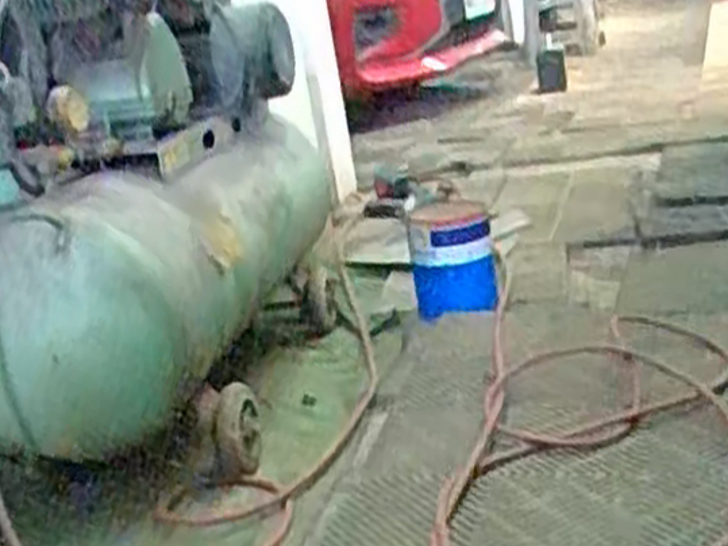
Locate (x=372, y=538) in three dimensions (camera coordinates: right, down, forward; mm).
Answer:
(10, 345, 1388)

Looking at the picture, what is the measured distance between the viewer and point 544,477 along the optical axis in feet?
4.75

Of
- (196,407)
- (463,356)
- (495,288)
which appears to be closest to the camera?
(196,407)

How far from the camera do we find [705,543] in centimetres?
123.6

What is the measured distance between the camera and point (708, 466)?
4.632ft

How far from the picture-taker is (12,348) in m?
1.41

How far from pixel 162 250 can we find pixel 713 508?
0.80m

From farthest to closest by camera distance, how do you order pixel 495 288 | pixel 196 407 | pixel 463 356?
pixel 495 288 > pixel 463 356 > pixel 196 407

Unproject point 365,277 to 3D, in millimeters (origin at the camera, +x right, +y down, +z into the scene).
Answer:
(4, 12, 2595)

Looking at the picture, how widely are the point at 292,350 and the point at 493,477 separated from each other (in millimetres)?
759

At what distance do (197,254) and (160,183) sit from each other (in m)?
0.11

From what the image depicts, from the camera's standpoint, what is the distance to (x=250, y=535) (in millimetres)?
1457

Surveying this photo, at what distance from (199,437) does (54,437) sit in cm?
21.5

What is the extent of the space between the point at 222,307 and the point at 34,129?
348 millimetres

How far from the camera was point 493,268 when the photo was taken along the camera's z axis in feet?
7.41

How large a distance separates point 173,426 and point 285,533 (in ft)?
0.76

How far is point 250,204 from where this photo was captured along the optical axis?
1.78m

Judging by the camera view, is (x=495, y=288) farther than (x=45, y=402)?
Yes

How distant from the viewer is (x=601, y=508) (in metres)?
1.38

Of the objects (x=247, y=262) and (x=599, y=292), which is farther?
(x=599, y=292)

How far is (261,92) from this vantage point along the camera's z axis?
196.2cm

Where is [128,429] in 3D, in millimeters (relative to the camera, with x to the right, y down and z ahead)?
(-326, 218, 1514)
